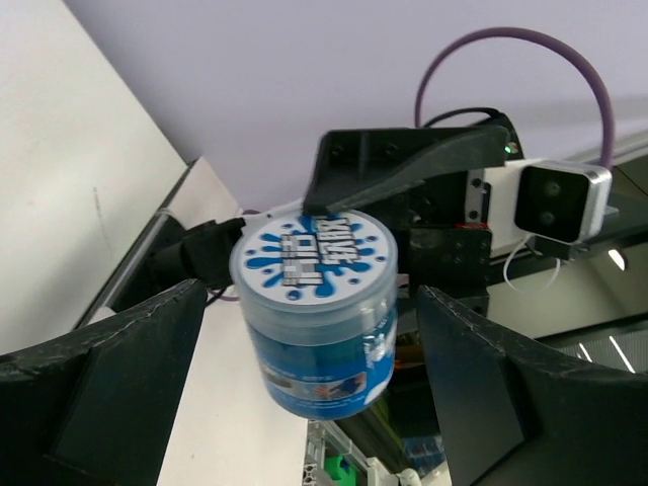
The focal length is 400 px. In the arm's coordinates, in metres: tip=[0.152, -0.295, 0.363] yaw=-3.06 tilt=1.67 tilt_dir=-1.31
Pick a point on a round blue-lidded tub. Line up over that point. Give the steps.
Round blue-lidded tub: at (314, 277)
Where the gripper would land: (307, 291)
Error right in the image ≈ -0.006 m
Error up in the image ≈ -0.003 m
Image right, in the arm's axes = (cos(yaw), sin(yaw)) = (cos(-3.06), sin(-3.06)) = (-0.997, -0.082)
Image up, in the arm's axes = (-sin(yaw), cos(yaw)) = (0.082, -0.997)
Move = error right × image right + error up × image up = -0.006 × (-0.997, -0.082) + (-0.003) × (0.082, -0.997) = (0.006, 0.003) m
Goal = tip + move = (0.152, -0.295) + (0.006, 0.003) = (0.158, -0.292) m
Distance to move = √(0.006² + 0.003²) = 0.007 m
Already lined up (within 0.02 m)? 0.007 < 0.02, so yes
